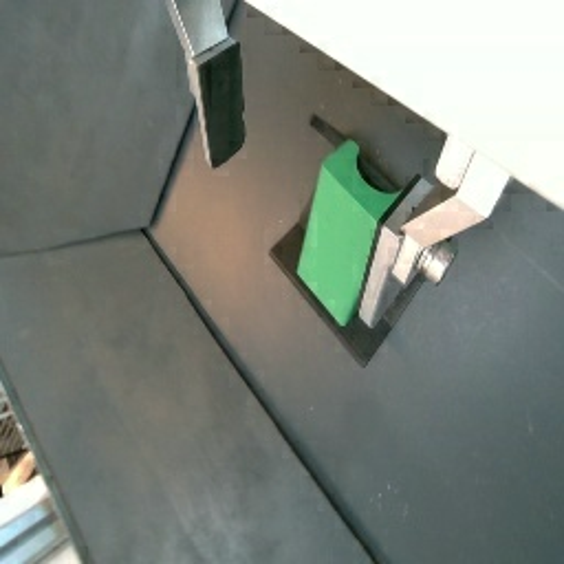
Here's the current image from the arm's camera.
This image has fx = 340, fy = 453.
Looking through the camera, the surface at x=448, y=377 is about 29.7 centimeters away.
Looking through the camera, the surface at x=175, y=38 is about 37.1 centimeters away.
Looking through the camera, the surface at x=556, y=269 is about 25.4 centimeters away.
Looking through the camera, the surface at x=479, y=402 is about 28.6 centimeters away.
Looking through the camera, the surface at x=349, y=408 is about 34.4 centimeters away.
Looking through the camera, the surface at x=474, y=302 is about 28.2 centimeters away.
